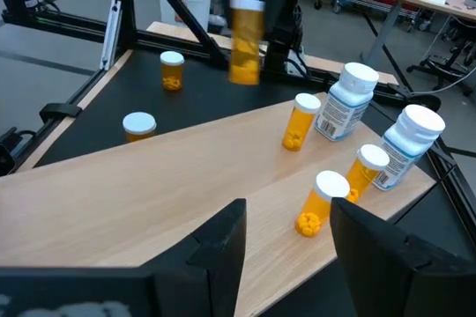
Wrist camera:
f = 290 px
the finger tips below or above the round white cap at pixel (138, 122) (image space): Below.
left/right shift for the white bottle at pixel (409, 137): Right by 128 mm.
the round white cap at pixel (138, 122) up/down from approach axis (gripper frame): Down by 41 mm.
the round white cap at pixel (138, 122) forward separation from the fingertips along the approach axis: 315 mm.
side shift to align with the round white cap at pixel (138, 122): Left by 191 mm.
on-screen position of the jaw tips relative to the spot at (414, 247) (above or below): Above.
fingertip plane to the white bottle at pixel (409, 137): 159 mm.
